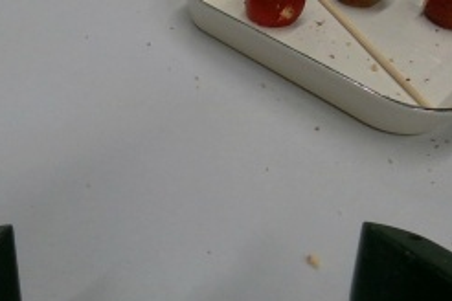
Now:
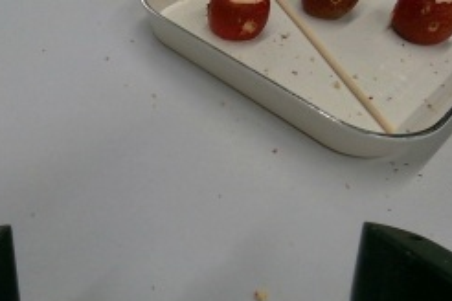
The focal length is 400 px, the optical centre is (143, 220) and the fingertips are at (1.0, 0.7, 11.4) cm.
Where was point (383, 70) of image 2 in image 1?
[418, 54]
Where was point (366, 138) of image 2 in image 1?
[409, 113]
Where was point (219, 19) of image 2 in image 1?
[257, 5]
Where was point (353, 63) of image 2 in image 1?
[388, 47]
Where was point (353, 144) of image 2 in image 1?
[395, 120]
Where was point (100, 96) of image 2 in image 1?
[144, 79]
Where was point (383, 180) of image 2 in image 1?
[424, 156]
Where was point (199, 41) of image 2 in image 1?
[240, 24]
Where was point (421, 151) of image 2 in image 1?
out of view
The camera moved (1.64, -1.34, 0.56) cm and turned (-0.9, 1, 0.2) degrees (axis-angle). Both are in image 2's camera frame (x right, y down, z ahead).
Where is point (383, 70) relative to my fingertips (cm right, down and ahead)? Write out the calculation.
Match in image 1: (418, 54)
Lens distortion: small
Corrected for the turn = (418, 54) rotated by (0.9, -1, -0.2) degrees = (409, 48)
Parallax in x = 409 - 383 = 26 px
Pixels from centre = 409 - 143 = 266 px
Depth = (focal length · move right - pixels from centre · move ahead) / parallax = (400 · 1.64 - 266 · 0.56) / 26 = (656 - 148.96) / 26 = 507.04 / 26 = 19.5 cm
Right of the camera = (x - centre x) · depth / focal length = (383 - 143) · 19.5 / 400 = 11.7 cm
Down from the camera = (y - centre y) · depth / focal length = (70 - 220) · 19.5 / 400 = -7.3 cm
Offset = (right, down, depth) - fingertips = (11.7, -7.3, 19.5) - (1.0, 0.7, 11.4) = (10.7, -8.0, 8.1) cm
Is that point where the fingertips would close? no
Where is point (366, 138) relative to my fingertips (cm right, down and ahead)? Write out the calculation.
Match in image 1: (409, 113)
Lens distortion: small
Corrected for the turn = (409, 113) rotated by (0.9, -1, -0.2) degrees = (400, 107)
Parallax in x = 400 - 366 = 34 px
Pixels from centre = 400 - 143 = 257 px
Depth = (focal length · move right - pixels from centre · move ahead) / parallax = (400 · 1.64 - 257 · 0.56) / 34 = (656 - 143.92) / 34 = 512.08 / 34 = 15.1 cm
Right of the camera = (x - centre x) · depth / focal length = (366 - 143) · 15.1 / 400 = 8.4 cm
Down from the camera = (y - centre y) · depth / focal length = (138 - 220) · 15.1 / 400 = -3.1 cm
Offset = (right, down, depth) - fingertips = (8.4, -3.1, 15.1) - (1.0, 0.7, 11.4) = (7.4, -3.8, 3.7) cm
Is that point where the fingertips would close? no
